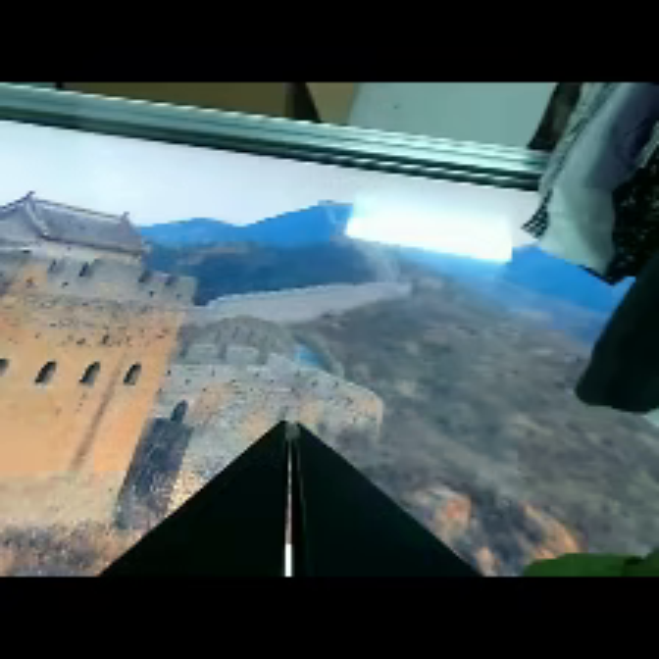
Question: How far does the camera sit from the surface at (419, 542)? Report lengths in inches.
Answer: 6.0 in.

Question: Straight-line distance, the surface at (442, 160) to the surface at (433, 166)? Report lengths in inches.
Answer: 0.6 in.

Question: Give me the range from the camera to the surface at (442, 160). Report lengths in inches.
Answer: 38.7 in.

Question: Guess how far the surface at (433, 166) is from the lens. Report lengths in inches.
Answer: 38.7 in.

Question: Tell me the distance from the viewpoint to the surface at (492, 151). Report lengths in inches.
Answer: 39.3 in.

Question: In the actual world, the surface at (492, 151) is how far from the surface at (419, 542)? Report lengths in inches.
Answer: 37.8 in.

